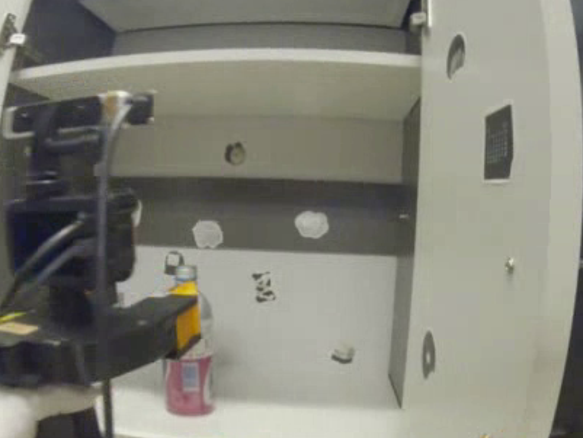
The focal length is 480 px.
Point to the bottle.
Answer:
[189, 367]

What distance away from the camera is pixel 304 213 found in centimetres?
67.5

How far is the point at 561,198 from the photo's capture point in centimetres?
15.8

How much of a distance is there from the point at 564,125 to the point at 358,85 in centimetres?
38.1

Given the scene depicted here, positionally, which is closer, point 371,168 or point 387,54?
point 387,54

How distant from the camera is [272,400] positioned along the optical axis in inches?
21.98

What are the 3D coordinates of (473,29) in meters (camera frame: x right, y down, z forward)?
(0.112, -0.142, 0.263)

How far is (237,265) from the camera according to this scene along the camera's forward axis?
0.68 metres

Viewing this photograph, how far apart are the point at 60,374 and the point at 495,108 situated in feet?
0.85

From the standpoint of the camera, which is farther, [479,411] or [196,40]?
[196,40]

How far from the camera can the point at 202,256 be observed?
26.99 inches

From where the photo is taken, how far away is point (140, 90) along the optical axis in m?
0.55

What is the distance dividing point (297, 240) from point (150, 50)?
0.43m

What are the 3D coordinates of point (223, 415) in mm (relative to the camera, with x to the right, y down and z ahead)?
(-86, 259, 502)

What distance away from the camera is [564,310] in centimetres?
15.6

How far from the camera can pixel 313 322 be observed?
2.192 feet

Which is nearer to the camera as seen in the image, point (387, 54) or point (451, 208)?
point (451, 208)

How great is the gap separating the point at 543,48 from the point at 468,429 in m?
0.23
